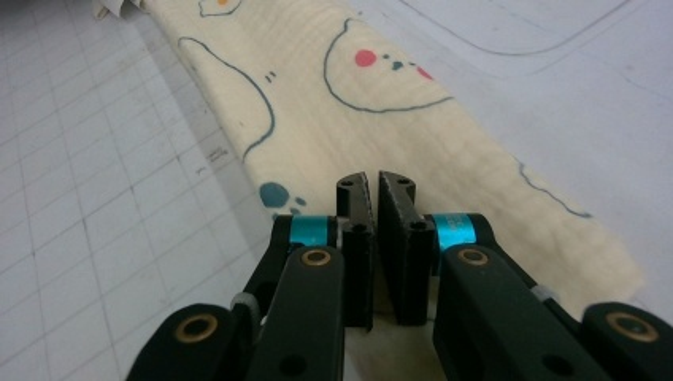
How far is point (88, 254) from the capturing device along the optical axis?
139mm

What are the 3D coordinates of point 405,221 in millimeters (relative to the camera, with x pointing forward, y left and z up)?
(78, -16, -7)

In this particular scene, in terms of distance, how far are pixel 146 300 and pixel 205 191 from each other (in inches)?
1.78

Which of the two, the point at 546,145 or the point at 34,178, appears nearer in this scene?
the point at 546,145

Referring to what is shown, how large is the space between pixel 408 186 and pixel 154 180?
4.43 inches

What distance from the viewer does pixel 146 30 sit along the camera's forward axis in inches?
7.86

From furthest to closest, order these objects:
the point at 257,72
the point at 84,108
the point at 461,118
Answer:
the point at 84,108, the point at 257,72, the point at 461,118

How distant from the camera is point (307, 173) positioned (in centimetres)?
11.7

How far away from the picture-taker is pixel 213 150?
0.148 m

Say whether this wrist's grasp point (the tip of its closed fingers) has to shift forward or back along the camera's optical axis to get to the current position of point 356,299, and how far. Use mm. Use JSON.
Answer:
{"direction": "back", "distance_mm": 34}

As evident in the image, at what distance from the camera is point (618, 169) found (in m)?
0.109

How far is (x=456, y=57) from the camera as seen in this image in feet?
0.466

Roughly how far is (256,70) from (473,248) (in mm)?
127

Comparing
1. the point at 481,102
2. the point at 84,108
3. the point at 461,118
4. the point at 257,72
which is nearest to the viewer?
the point at 461,118

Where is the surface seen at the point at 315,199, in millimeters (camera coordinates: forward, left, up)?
(109, 7, -3)

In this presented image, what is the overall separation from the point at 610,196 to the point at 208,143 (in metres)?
0.149

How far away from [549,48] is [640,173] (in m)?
0.059

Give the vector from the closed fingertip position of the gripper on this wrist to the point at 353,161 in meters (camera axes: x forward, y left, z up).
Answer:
(0.003, 0.003, 0.016)

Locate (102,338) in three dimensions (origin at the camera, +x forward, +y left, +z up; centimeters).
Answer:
(12.1, 8.3, -5.3)

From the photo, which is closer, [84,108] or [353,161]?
[353,161]

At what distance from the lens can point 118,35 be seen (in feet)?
0.669

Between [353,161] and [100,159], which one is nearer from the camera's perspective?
[353,161]

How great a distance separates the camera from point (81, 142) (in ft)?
0.556

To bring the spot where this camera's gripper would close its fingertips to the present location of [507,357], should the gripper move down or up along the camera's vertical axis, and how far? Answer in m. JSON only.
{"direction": "down", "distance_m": 0.017}

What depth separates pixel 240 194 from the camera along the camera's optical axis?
0.135m

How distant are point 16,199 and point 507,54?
22.9 centimetres

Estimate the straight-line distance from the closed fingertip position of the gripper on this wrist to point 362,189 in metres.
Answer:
0.020
